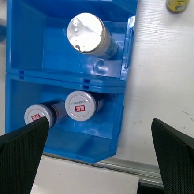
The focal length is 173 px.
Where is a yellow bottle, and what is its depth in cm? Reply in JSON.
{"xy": [178, 0], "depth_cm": 30.4}
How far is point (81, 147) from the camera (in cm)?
37.1
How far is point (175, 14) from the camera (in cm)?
36.2
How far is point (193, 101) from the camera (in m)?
0.384
